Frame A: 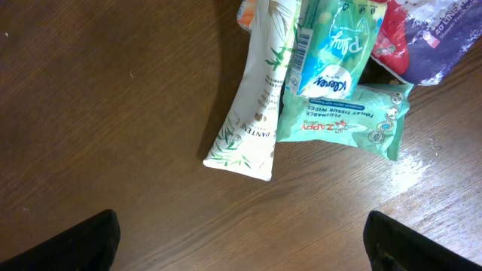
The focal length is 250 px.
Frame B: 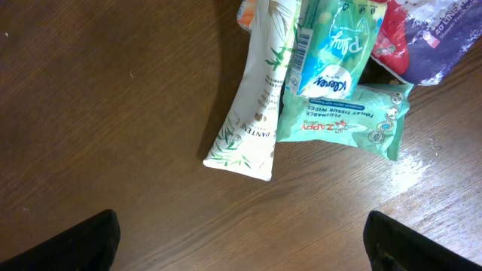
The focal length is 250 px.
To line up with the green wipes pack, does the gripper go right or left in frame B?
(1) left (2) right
2
